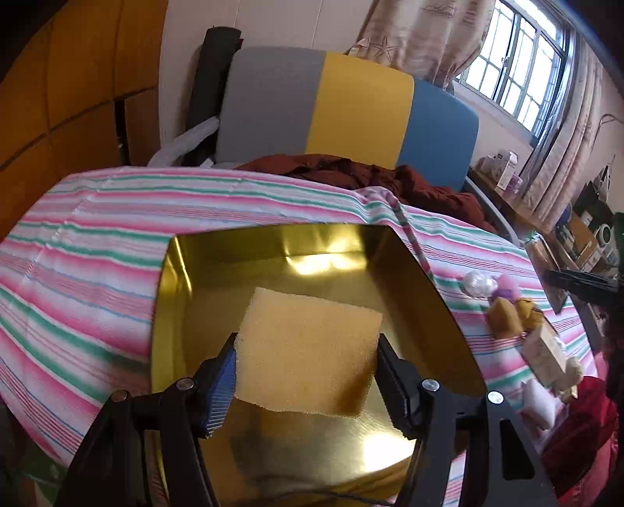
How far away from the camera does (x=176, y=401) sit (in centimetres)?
6.1

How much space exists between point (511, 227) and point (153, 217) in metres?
1.100

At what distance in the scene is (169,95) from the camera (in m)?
0.898

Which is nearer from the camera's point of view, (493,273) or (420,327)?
(420,327)

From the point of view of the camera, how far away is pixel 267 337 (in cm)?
11.1

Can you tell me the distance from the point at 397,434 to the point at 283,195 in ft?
1.283

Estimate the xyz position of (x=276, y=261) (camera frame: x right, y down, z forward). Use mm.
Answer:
(-37, -14, 298)

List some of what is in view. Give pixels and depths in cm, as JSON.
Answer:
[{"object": "chair", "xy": [351, 105], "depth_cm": 75.6}, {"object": "open gold tin", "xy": [441, 312], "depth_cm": 22.6}]

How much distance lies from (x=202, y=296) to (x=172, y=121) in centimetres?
135.4

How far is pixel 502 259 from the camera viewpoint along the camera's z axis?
17.58 inches

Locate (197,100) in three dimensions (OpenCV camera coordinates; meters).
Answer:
(-0.492, -0.775, 0.795)

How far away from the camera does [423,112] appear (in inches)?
29.36

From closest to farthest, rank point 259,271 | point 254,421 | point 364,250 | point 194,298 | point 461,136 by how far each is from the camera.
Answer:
point 254,421 → point 194,298 → point 259,271 → point 364,250 → point 461,136

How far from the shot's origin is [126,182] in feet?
1.268

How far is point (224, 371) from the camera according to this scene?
0.083m

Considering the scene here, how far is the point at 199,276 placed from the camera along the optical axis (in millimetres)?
261

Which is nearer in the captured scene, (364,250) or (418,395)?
(418,395)

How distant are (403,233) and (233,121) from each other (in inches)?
32.56
